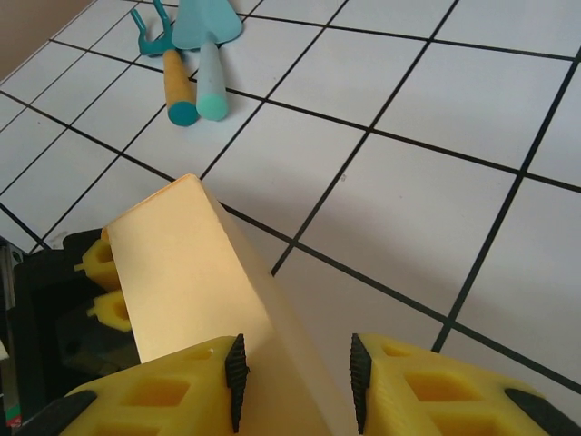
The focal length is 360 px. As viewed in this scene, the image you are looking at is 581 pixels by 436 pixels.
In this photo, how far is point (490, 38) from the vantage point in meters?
0.267

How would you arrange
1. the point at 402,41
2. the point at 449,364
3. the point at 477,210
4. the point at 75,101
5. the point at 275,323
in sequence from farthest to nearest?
the point at 75,101
the point at 402,41
the point at 477,210
the point at 275,323
the point at 449,364

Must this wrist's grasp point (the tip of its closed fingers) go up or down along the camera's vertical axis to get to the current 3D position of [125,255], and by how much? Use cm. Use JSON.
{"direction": "up", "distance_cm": 2.2}

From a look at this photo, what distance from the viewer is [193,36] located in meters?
0.366

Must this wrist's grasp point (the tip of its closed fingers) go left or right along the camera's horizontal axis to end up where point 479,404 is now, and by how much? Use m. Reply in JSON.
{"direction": "right", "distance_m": 0.029}

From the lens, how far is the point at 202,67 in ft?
1.047

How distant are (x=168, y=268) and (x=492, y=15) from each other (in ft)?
1.015

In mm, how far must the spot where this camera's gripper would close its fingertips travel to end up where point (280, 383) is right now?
9

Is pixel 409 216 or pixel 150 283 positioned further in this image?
pixel 409 216

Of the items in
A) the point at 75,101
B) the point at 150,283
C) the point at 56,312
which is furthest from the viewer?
the point at 75,101

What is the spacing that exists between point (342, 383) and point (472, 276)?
0.088 meters

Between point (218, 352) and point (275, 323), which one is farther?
point (275, 323)

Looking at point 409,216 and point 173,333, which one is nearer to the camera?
point 173,333

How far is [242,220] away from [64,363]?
0.451 feet

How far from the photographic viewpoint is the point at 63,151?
0.354 m

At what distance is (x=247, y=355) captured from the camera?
98mm

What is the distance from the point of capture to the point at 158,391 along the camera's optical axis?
71mm

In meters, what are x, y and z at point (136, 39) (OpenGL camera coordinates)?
(-0.184, 0.219, -0.427)

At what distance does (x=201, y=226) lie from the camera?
12.3 cm

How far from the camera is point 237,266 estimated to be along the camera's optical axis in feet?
0.362

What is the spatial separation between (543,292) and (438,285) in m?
0.049

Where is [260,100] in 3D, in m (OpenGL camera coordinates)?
(-0.026, 0.104, -0.306)

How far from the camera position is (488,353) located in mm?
169

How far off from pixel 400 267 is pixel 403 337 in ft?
0.126

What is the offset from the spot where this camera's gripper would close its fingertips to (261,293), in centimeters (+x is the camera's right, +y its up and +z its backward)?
(-1.1, 1.2, -2.0)

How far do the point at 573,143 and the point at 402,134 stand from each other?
97mm

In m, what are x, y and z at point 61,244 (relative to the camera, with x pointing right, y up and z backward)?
(-0.187, -0.019, -0.290)
